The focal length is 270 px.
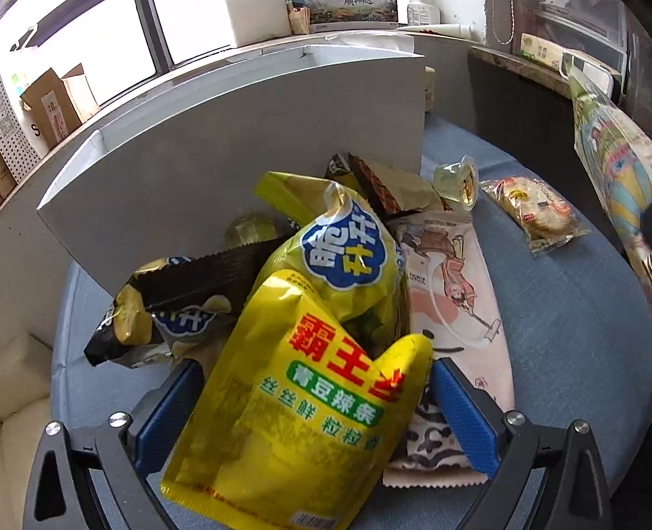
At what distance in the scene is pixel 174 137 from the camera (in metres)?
0.120

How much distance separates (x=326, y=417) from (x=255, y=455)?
1.39 inches

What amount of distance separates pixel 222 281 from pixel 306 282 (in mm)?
35

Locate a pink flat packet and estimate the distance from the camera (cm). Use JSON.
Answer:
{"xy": [453, 302], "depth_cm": 13.6}

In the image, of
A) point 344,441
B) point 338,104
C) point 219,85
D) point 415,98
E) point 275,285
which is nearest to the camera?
point 344,441

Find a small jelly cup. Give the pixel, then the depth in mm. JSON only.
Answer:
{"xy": [460, 182], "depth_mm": 193}

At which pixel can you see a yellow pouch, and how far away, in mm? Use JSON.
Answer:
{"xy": [297, 418], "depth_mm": 87}

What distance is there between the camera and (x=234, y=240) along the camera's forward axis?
0.180m

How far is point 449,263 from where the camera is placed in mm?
152

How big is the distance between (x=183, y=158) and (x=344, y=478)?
0.174m

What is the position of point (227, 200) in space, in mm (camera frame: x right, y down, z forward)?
(-63, -42, 166)

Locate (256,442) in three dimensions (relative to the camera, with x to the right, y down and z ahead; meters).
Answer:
(-0.027, 0.068, 0.087)

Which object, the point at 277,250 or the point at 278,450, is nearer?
the point at 278,450

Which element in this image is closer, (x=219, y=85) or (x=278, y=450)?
(x=278, y=450)

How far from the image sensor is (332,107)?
15.7 centimetres

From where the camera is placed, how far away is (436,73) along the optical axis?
0.448 meters

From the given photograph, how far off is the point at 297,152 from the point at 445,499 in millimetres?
220

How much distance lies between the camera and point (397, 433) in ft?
0.288

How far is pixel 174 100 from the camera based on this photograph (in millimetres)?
245

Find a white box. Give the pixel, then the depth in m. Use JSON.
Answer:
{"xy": [243, 151], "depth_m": 0.149}

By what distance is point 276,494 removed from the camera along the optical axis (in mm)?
81
